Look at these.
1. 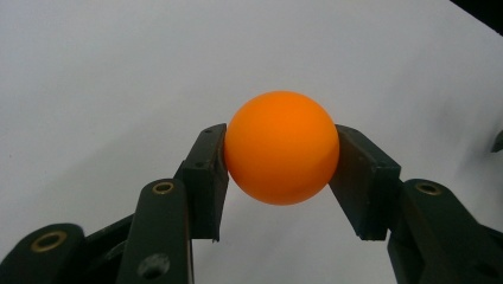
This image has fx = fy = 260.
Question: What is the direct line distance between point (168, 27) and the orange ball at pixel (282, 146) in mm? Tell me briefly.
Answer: Around 186 millimeters.

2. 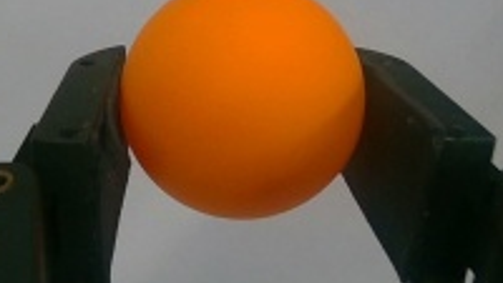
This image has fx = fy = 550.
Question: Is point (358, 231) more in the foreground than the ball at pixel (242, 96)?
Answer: no

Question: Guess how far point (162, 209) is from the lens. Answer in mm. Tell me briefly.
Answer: About 245 millimeters.

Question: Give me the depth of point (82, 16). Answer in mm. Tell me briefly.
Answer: About 261 millimeters.

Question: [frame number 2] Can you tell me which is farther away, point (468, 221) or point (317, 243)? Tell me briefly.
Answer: Looks like point (317, 243).

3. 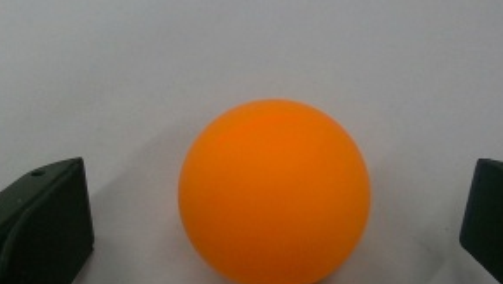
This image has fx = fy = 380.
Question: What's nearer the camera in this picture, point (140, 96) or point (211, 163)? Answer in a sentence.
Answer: That's point (211, 163).

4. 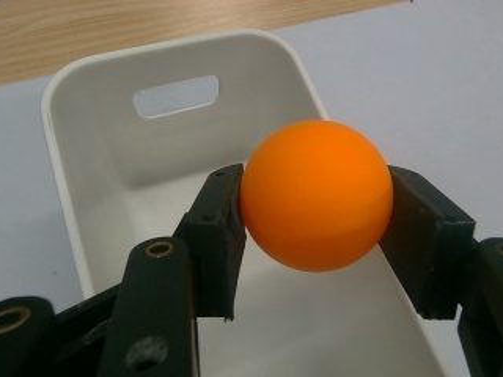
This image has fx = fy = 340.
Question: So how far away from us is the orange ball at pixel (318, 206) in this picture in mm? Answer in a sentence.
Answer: That's 78 millimeters.

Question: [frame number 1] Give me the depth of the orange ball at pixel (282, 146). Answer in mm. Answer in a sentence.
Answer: The camera is 81 millimeters from the orange ball at pixel (282, 146).

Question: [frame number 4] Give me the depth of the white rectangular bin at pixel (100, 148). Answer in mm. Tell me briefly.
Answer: Roughly 166 millimeters from the viewpoint.

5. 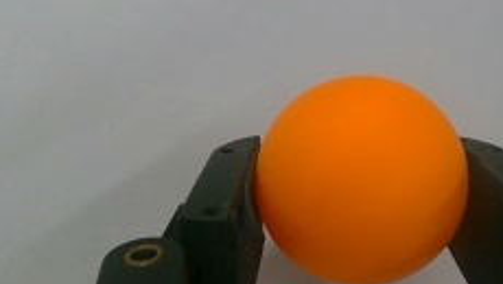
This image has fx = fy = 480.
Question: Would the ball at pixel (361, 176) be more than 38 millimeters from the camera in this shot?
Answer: yes

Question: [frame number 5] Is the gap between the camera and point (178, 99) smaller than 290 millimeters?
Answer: yes

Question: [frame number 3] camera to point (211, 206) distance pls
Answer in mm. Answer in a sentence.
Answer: The camera is 74 millimeters from point (211, 206).

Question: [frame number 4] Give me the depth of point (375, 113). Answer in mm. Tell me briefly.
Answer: Estimated at 256 millimeters.

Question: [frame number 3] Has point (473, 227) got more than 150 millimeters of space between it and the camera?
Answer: no

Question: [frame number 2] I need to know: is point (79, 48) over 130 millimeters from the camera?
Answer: yes

